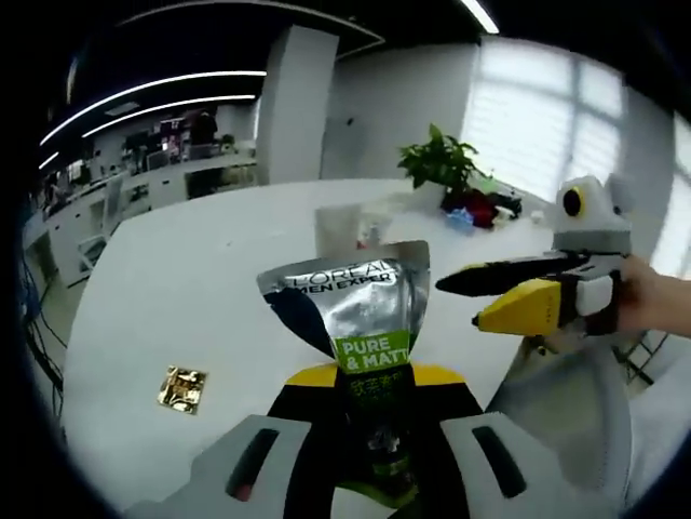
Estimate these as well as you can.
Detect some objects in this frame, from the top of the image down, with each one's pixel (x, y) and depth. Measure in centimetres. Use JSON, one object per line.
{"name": "green potted plant", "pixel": [448, 163], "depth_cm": 85.9}
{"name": "blue crumpled wrapper", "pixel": [461, 220], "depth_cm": 76.7}

